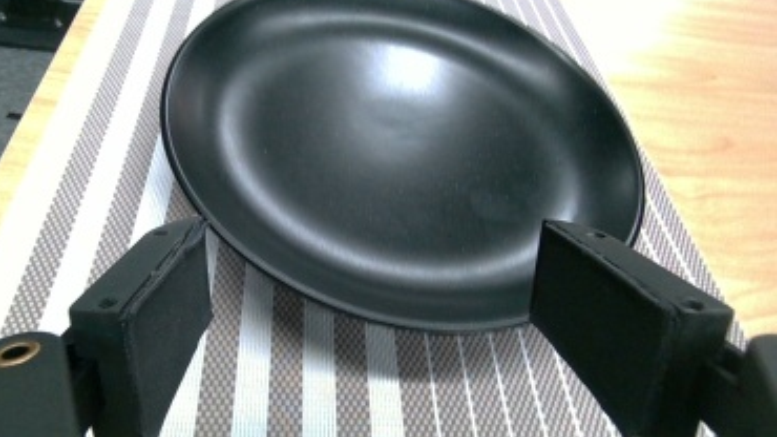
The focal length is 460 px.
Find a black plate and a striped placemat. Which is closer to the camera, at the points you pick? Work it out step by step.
Black plate: pixel (385, 127), depth ≈ 23.0 cm
Striped placemat: pixel (320, 391), depth ≈ 15.4 cm
Compare the depths: 15.4 < 23.0
Answer: striped placemat
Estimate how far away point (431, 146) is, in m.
0.226
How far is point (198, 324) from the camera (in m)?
0.091
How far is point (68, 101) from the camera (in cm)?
21.1
